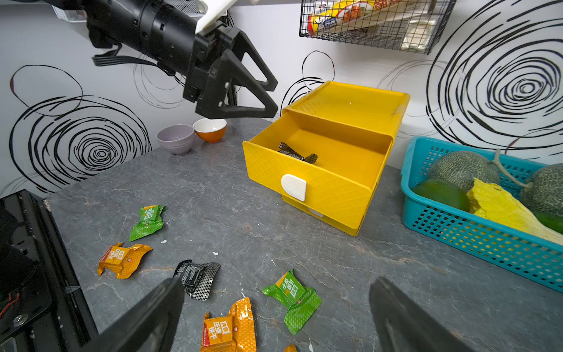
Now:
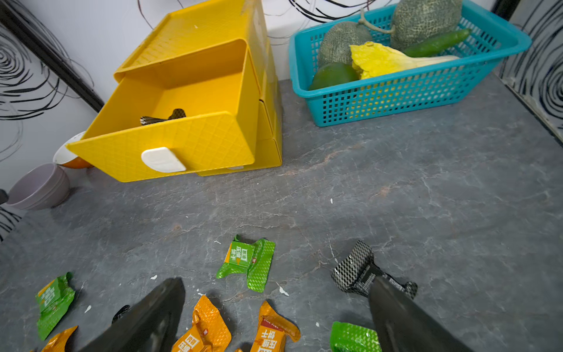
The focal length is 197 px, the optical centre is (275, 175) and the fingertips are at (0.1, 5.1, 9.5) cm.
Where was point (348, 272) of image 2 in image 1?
out of view
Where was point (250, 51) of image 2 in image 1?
[392, 146]
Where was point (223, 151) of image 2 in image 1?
[339, 207]
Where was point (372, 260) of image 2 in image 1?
out of view
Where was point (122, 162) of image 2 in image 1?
[264, 168]
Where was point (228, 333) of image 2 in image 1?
[254, 346]
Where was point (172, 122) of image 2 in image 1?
[322, 170]
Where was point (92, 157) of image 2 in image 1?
[250, 155]
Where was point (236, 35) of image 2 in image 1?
[387, 130]
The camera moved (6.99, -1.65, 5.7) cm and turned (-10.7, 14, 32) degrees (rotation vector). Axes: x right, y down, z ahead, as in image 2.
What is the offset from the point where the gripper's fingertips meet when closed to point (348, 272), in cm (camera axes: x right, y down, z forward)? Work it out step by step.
Match in image 1: out of view, so can't triangulate
Estimated depth: about 25.6 cm
Right of the camera: about 9.5 cm
Down from the camera: about 11.8 cm
From the fingertips = (right, down, depth) - fingertips = (9.5, 11.8, 25.6) - (0.1, 5.1, 9.5) = (9.4, 6.7, 16.1) cm
Between the fingers? no
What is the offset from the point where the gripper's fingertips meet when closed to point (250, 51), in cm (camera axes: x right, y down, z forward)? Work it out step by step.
Match in image 1: (392, 146)
Lens distortion: small
With the camera's turn undone = (392, 146) rotated by (10.7, -14, -32) degrees = (301, 69)
Shift in x = 301 - 250 = 51 px
Pixels from centre = 301 - 275 = 26 px
Depth = (focal length * move right - pixels from centre * move ahead) / shift = (197 * 6.99 - 26 * 5.7) / 51 = (1377.03 - 148.2) / 51 = 1228.83 / 51 = 24.1 cm
Right of the camera: about -3.1 cm
Down from the camera: about -14.2 cm
From the fingertips = (right, down, depth) - fingertips = (-3.1, -14.2, 24.1) - (0.1, 5.1, 9.5) = (-3.2, -19.3, 14.6) cm
Between the fingers? no
